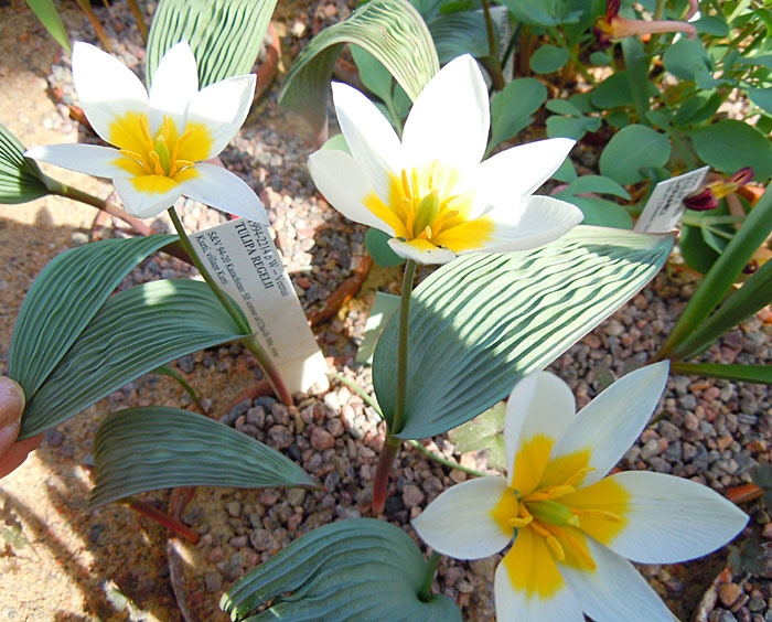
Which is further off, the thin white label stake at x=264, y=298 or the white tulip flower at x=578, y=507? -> thin white label stake
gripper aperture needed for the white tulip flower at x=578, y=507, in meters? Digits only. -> 0.072
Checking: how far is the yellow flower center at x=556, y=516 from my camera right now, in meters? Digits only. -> 0.182
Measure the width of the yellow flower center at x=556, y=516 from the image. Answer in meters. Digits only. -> 0.035
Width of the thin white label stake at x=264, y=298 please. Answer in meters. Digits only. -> 0.018
